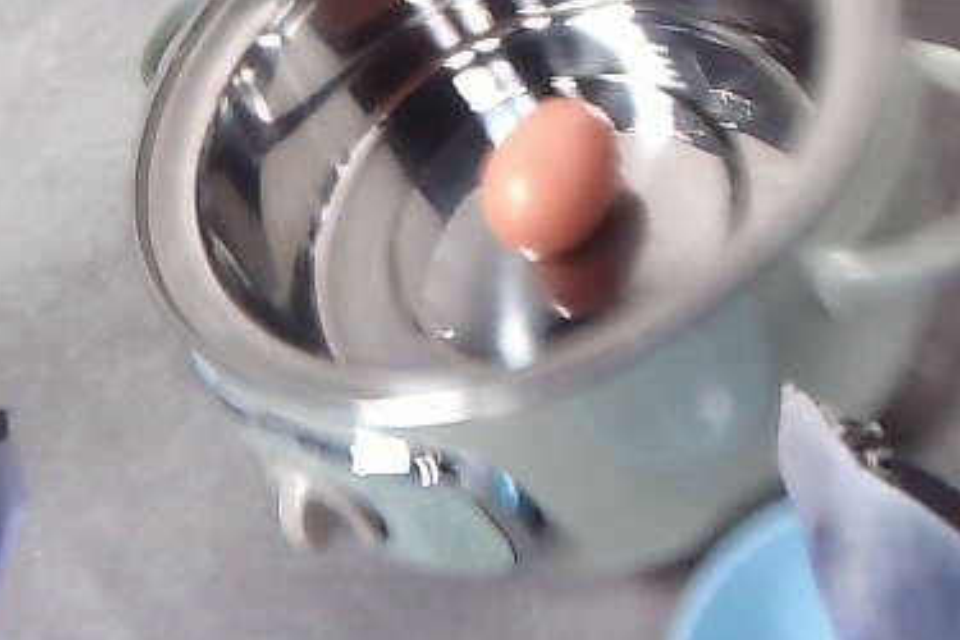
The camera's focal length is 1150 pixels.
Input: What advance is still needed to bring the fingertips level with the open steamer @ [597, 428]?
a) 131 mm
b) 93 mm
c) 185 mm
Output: a)
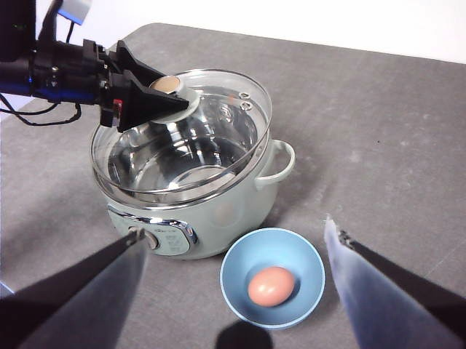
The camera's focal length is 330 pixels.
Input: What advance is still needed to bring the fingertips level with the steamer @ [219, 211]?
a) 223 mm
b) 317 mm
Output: a)
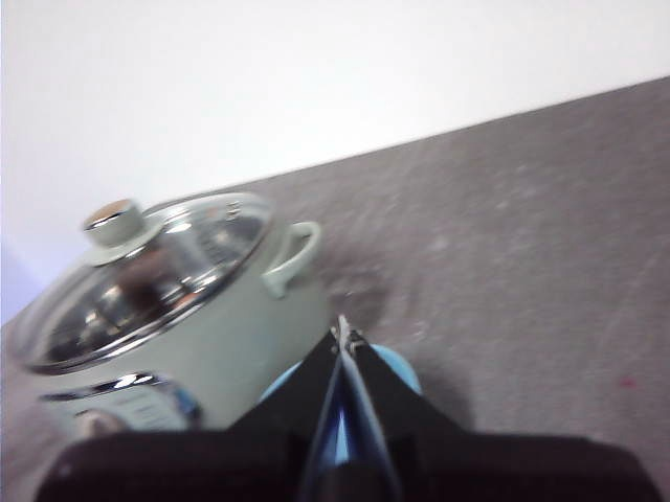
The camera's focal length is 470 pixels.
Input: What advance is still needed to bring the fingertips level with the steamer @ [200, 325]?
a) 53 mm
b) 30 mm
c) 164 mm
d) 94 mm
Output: c)
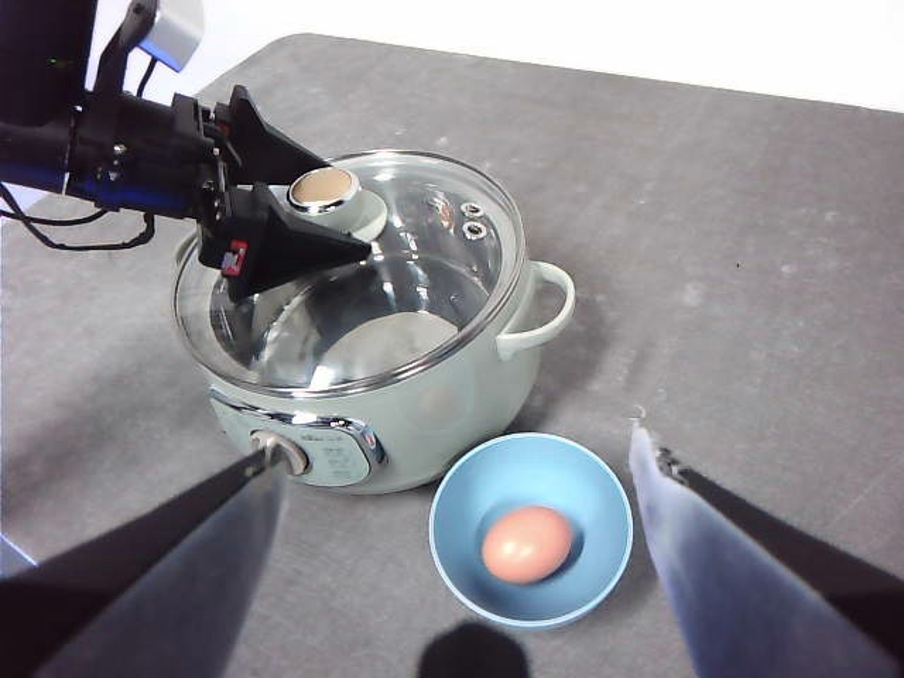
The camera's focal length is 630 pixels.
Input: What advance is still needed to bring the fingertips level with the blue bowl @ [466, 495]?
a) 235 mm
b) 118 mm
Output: a)
